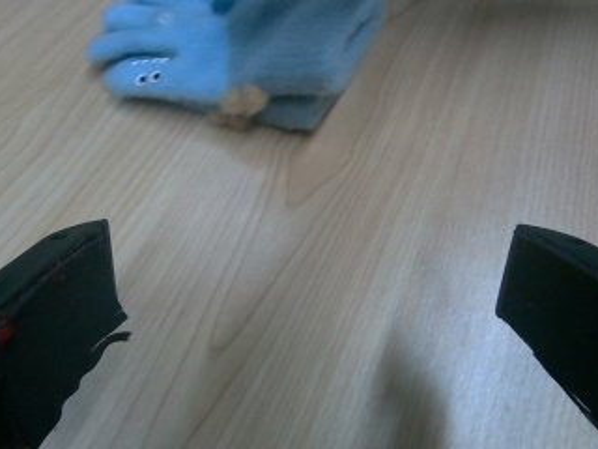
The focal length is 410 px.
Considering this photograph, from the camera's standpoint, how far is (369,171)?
0.161 meters

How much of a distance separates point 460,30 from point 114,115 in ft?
0.570

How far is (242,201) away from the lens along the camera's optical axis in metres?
0.153

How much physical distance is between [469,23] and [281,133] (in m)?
0.122

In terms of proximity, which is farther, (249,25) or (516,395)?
(249,25)

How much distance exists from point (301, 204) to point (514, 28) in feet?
0.498

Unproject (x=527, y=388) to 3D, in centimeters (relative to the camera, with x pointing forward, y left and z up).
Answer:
(12.1, -6.5, -4.7)

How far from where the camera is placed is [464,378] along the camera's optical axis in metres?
0.122

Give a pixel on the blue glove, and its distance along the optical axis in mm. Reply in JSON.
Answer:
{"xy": [247, 57], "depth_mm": 169}

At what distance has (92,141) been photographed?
168 millimetres

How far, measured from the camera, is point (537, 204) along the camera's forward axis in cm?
15.5

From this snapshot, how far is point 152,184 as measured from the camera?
15.6 cm

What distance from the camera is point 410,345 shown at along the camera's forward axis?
12.6 cm

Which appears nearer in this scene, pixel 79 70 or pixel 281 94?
pixel 281 94

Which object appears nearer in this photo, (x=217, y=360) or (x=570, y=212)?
(x=217, y=360)

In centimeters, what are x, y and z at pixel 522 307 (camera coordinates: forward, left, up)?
(8.7, -4.6, -1.7)

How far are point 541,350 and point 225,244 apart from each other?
9.7cm

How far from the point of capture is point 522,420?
4.57 inches
